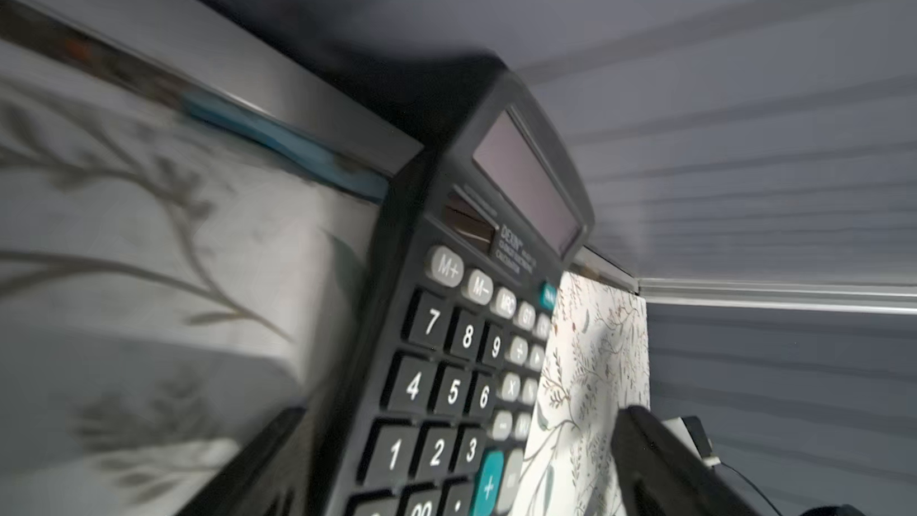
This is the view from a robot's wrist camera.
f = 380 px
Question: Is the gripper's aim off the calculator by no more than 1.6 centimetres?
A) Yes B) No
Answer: B

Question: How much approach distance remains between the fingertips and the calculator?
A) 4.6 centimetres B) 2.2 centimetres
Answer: A

